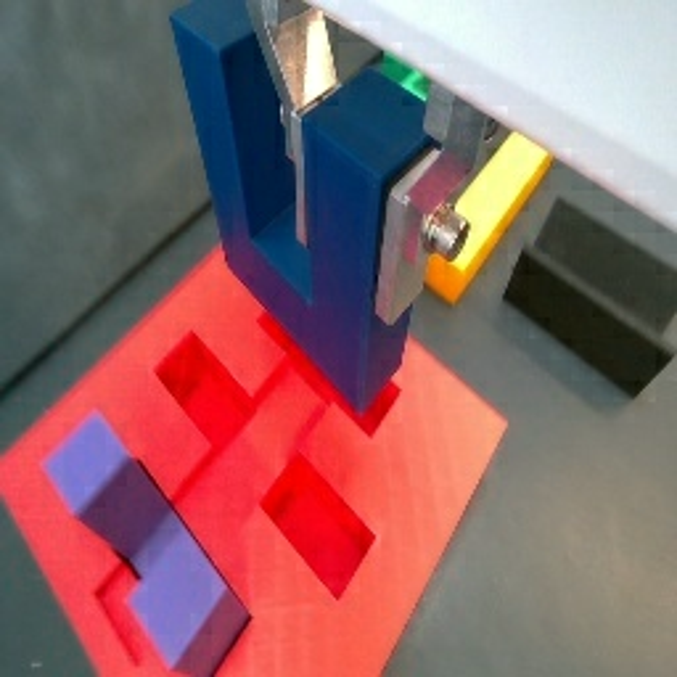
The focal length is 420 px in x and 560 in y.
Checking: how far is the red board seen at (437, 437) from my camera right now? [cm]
26.0 centimeters

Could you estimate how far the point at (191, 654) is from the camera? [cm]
17.0 centimeters

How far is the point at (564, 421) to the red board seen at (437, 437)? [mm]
133 millimeters

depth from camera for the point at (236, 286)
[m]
0.311 meters

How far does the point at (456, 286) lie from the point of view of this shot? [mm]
357 millimeters

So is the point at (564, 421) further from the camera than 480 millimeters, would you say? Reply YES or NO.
NO

